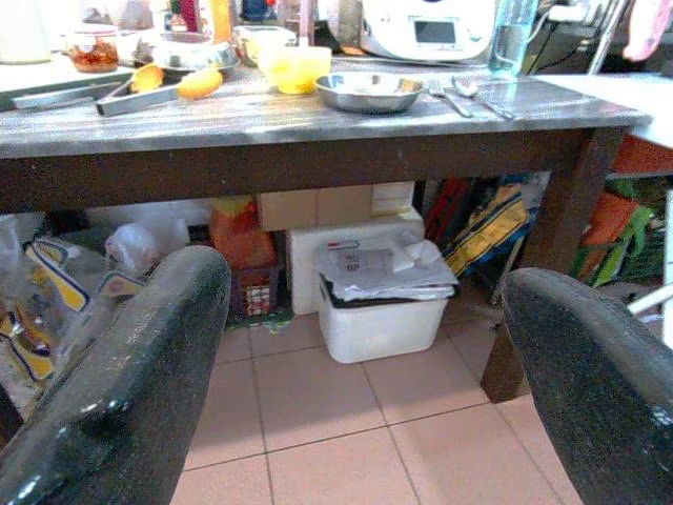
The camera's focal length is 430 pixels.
Q: From where the camera is, is the spot at [124, 23] the more distant one compared to the spot at [297, 345]?
[a] No [b] Yes
A: [a]
Q: Say how far the spot at [55, 348] is from the spot at [297, 345].
[a] 563 millimeters [b] 259 millimeters [c] 120 millimeters [d] 1222 millimeters
A: [a]
Q: Could you work out the distance between the spot at [260, 418] and the spot at [579, 183]?
[a] 94 millimeters [b] 399 millimeters [c] 194 millimeters [d] 821 millimeters
A: [d]
Q: From where this photo was taken, how far away is the spot at [5, 274]?
[a] 433 millimeters [b] 891 millimeters [c] 301 millimeters [d] 621 millimeters
A: [b]
Q: Camera distance of the spot at [579, 183]?
[a] 346 millimeters [b] 725 millimeters [c] 3181 millimeters [d] 1519 millimeters
A: [b]
Q: Is the spot at [55, 348] less than 2000 millimeters away from where the picture was taken?
[a] No [b] Yes
A: [b]
Q: Quick sanity check: the spot at [126, 258] more than 2000 millimeters out from the camera?
[a] Yes [b] No
A: [b]
